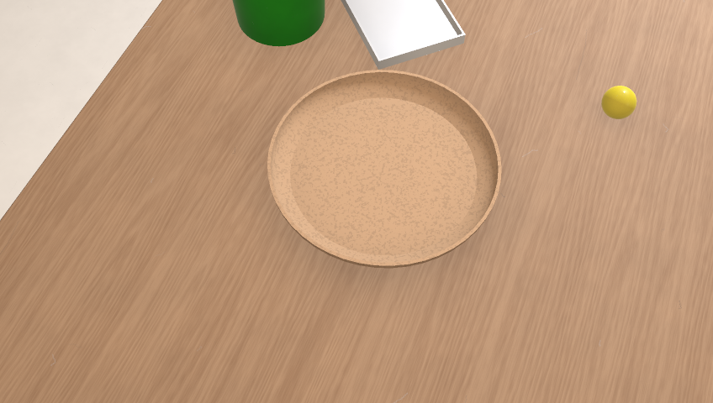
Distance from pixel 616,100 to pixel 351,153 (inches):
8.5
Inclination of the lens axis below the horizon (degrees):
60
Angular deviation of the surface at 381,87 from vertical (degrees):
53
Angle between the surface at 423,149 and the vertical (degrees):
90
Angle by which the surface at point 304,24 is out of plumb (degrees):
3
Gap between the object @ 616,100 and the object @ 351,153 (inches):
4.0
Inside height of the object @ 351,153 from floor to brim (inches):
0.7
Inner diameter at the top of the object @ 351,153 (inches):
6.8
